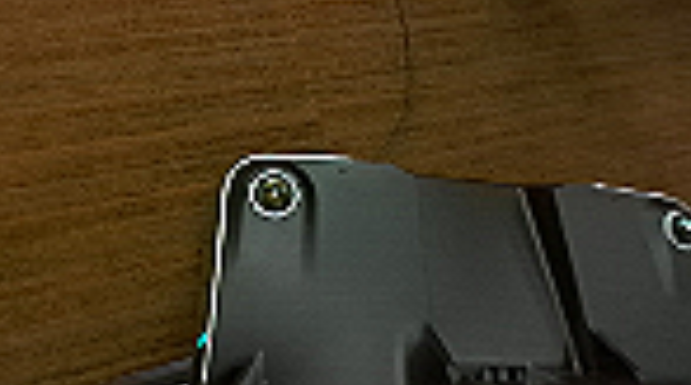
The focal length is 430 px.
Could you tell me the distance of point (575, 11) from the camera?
3.472 feet

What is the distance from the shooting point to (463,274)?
510 mm

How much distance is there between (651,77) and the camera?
1052mm

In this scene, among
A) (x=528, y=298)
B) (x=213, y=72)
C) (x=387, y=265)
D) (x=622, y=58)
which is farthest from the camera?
(x=622, y=58)

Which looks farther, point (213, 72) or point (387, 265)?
point (213, 72)

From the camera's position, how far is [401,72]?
0.887 metres

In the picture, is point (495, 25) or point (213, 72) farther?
point (495, 25)

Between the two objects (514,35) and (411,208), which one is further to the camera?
(514,35)

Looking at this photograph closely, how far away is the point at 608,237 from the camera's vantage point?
0.559m

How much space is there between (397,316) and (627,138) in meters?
0.821

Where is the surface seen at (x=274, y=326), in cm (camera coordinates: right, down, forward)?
(-7.0, 13.3, 41.9)

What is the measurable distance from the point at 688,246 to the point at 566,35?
635 millimetres

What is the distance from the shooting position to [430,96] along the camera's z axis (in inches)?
34.89

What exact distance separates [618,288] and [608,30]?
0.793m

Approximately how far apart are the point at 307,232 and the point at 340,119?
41.9cm

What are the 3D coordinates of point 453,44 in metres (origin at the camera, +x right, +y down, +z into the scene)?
(0.235, -0.324, 0.948)

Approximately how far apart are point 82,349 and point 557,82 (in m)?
1.055

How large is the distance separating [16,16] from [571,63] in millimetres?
1151

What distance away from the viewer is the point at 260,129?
0.767 m

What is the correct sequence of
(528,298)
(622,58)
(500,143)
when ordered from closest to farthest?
(528,298) < (500,143) < (622,58)

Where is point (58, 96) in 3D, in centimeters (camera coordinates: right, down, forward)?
(-51.1, -17.2, 73.5)

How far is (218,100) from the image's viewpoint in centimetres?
78.0

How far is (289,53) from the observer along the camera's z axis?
843 millimetres
